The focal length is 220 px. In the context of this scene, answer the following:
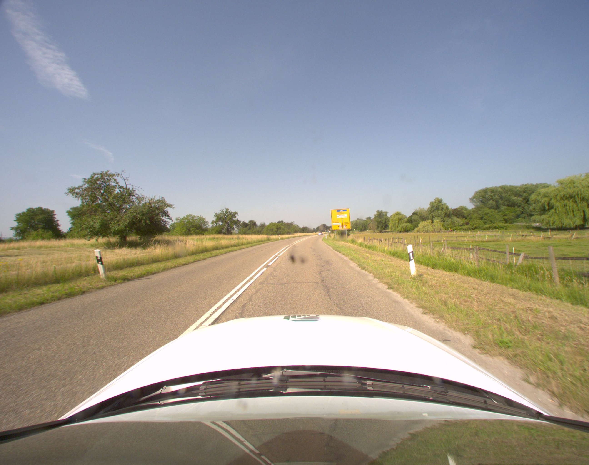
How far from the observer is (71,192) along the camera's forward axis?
18519 mm

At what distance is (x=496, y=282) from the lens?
7552mm

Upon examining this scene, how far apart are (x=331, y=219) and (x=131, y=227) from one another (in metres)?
26.6

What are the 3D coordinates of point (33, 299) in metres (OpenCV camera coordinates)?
(-6.02, 1.53, 5.00)

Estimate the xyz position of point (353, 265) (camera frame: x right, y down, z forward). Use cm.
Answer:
(236, 145, 950)

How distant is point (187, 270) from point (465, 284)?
9.82m

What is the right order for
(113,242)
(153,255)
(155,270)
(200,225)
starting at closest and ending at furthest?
(155,270) → (153,255) → (113,242) → (200,225)

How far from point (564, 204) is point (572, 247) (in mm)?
44381

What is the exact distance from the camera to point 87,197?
20540 millimetres

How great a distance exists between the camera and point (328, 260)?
37.2 ft

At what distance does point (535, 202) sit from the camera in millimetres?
60531

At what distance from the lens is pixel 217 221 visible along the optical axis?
67.8 m

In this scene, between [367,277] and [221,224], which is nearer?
[367,277]

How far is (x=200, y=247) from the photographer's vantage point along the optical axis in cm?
1743

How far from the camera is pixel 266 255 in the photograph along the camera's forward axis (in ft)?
47.8

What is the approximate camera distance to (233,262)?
11545mm

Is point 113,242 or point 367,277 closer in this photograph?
point 367,277

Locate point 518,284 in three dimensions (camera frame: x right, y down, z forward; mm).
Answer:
(6796, 1629, 6800)

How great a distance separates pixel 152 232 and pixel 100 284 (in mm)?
19415

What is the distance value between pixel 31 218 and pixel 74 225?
60.0 feet

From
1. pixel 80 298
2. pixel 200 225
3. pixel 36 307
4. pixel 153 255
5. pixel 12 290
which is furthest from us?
pixel 200 225

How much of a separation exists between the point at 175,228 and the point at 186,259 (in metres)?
64.7
